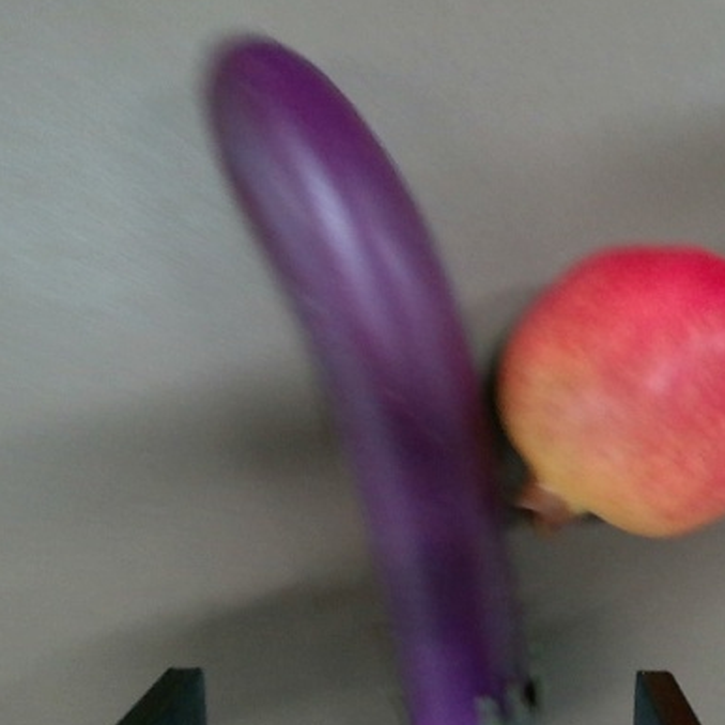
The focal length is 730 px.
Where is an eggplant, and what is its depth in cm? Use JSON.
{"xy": [331, 211], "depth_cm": 17.1}
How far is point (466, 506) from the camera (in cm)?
19.3
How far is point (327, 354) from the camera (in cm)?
18.3
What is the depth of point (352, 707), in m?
0.225
